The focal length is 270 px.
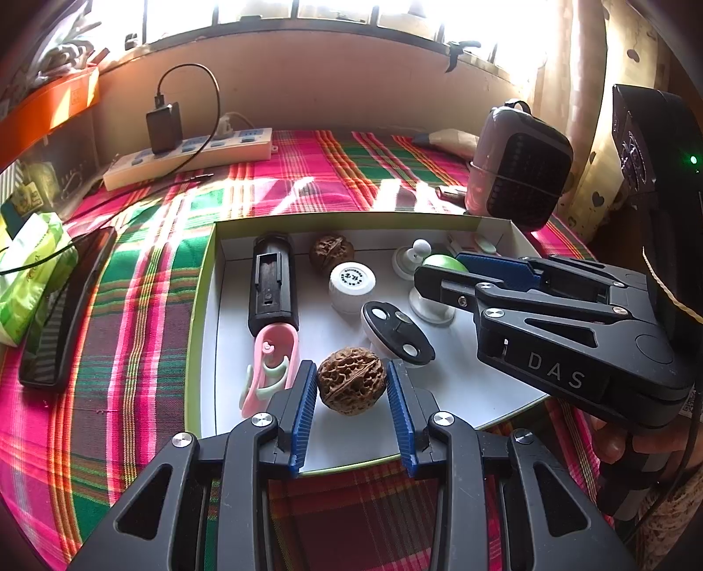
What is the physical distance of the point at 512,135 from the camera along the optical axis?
181 millimetres

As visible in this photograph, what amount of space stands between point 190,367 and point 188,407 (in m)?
0.018

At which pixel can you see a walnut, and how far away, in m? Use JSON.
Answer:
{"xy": [351, 381], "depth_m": 0.105}

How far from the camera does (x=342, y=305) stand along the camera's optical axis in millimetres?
157

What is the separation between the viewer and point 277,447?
0.070 meters

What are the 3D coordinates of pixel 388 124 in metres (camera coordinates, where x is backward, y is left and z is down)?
(-0.446, -0.072, -0.341)

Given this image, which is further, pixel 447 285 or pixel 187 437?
pixel 447 285

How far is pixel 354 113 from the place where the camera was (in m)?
0.418

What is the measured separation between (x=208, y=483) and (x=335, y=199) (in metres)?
0.243

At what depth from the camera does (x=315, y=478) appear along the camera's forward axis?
0.339 feet

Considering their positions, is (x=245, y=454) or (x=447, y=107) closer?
(x=245, y=454)

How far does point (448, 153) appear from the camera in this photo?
0.410 meters

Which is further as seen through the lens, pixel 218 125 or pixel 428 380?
pixel 218 125

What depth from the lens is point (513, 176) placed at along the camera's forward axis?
0.687 feet

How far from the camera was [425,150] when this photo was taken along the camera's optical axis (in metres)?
0.401

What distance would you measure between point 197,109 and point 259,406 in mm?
494

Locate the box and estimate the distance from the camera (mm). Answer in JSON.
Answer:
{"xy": [205, 281], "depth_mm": 131}

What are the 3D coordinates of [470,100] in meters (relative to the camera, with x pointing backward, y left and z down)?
(-0.420, -0.252, -0.422)

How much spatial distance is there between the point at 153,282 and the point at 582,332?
9.38 inches
